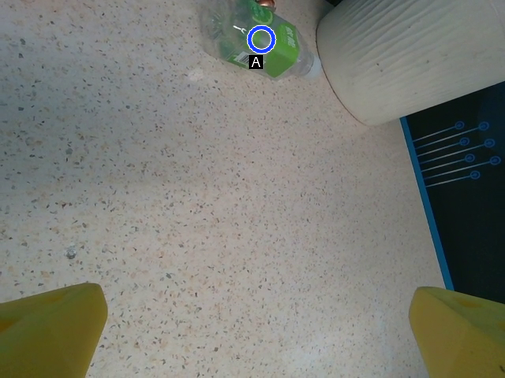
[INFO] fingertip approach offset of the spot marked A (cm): 29
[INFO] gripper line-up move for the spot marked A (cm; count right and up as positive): [+0, +7]
